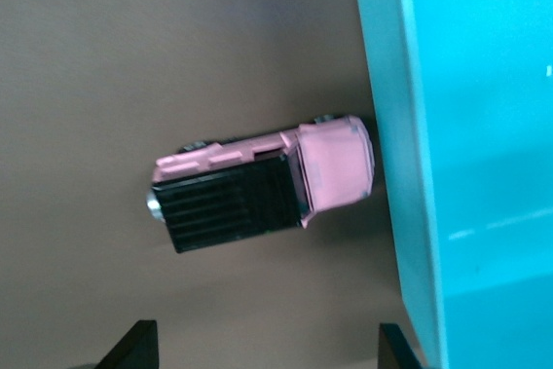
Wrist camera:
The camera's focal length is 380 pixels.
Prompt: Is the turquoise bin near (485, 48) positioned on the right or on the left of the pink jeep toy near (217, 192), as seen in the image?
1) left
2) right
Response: 2)

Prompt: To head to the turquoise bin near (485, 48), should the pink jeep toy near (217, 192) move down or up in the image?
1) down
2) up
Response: 2)

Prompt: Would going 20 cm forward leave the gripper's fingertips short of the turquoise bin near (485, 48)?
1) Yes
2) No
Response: 2)

